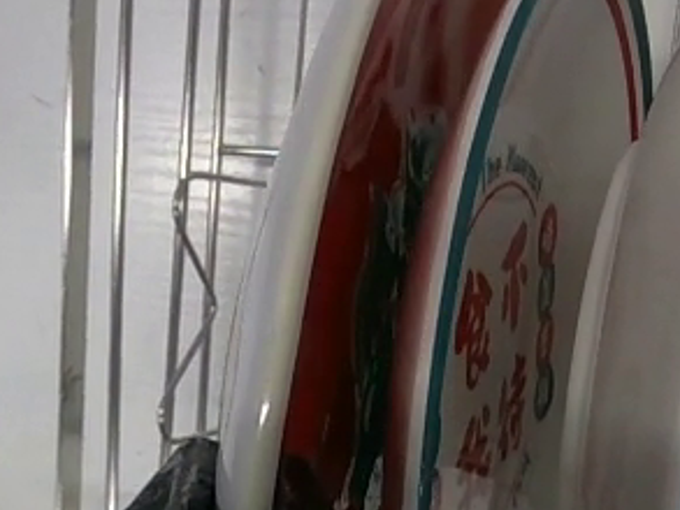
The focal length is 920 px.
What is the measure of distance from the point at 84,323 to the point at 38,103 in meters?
0.088

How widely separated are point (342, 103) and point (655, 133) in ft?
0.203

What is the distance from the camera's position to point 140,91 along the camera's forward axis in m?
0.354

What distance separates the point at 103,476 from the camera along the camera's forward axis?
1.184ft

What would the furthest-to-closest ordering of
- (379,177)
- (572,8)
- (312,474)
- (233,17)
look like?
(233,17) → (572,8) → (379,177) → (312,474)

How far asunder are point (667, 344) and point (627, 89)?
0.425 feet

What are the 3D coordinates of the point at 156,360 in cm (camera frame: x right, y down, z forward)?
(-7.3, 4.2, 35.5)

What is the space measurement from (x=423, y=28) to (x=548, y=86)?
56 mm

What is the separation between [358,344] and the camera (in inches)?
5.88

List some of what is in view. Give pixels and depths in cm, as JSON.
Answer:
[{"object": "upright red ceramic plate", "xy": [384, 195], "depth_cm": 15.5}]

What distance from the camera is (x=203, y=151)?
350 millimetres

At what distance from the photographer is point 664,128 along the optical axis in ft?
0.532

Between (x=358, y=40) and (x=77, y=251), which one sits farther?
(x=77, y=251)

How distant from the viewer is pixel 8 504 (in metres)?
0.368

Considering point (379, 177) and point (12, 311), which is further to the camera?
point (12, 311)

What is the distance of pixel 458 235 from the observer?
0.143m

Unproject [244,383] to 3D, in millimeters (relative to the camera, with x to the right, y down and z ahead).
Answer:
(-13, 17, 122)

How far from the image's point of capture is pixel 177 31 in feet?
1.149
